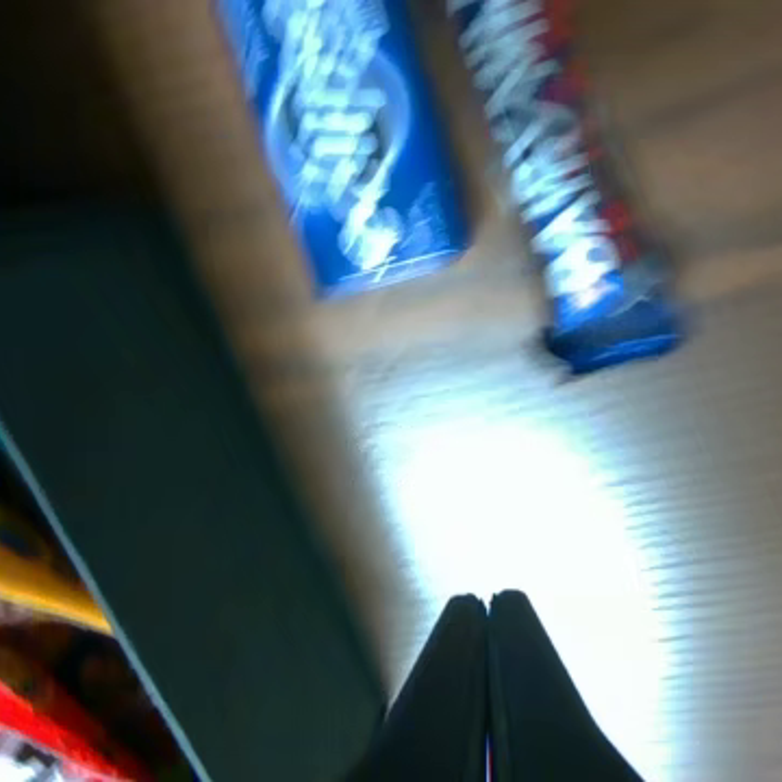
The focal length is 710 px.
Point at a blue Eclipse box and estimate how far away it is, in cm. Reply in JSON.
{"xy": [337, 85], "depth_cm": 15.4}
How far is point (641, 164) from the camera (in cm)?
17.3
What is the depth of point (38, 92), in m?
0.185
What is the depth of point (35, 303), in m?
0.153
